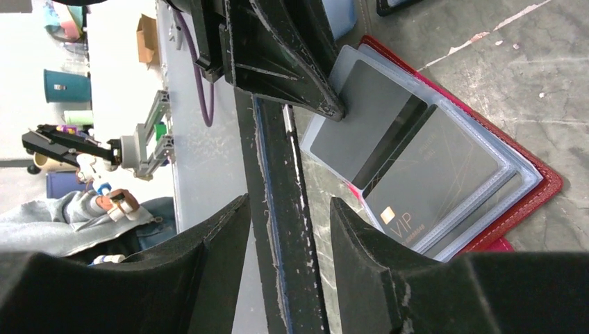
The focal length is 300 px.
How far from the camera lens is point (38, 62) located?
226.4 centimetres

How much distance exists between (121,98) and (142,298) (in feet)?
9.040

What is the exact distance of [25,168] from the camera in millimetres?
2129

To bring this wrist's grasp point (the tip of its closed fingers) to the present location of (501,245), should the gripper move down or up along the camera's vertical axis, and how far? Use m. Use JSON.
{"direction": "down", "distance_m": 0.025}

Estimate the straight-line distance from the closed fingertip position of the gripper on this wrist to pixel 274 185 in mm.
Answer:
210

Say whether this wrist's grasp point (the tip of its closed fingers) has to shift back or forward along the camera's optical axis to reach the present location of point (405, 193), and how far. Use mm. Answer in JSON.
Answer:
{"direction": "forward", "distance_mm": 46}

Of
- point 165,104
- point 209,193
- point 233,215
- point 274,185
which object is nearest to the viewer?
point 233,215

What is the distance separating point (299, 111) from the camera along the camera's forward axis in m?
0.313

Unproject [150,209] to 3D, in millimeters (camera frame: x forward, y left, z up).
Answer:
(1028, 512, -151)

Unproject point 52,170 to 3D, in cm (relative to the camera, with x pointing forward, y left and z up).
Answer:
(216.3, 179.7, -3.8)

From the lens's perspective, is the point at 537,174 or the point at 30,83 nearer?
the point at 537,174

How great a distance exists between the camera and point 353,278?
3.14 inches

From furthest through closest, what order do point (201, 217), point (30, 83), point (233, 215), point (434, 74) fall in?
point (30, 83) → point (201, 217) → point (434, 74) → point (233, 215)

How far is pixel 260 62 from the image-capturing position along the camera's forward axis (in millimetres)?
200

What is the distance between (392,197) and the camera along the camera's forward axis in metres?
0.204

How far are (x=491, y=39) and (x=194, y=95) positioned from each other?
54.0 cm

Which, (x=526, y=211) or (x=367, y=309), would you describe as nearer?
(x=367, y=309)

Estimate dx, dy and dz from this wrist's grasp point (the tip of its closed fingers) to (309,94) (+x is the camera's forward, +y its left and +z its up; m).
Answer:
(0.058, -0.012, 0.068)

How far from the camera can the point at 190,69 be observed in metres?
0.607

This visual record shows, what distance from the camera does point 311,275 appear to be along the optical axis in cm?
30.7

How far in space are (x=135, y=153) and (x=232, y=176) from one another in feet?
2.191

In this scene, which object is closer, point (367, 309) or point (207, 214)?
point (367, 309)

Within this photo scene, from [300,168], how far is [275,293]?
157 mm

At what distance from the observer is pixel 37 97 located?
2.213 meters

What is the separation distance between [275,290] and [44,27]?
10.399 feet

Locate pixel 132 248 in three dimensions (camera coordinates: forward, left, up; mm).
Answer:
(942, 528, -261)

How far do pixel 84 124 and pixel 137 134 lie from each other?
1.738m
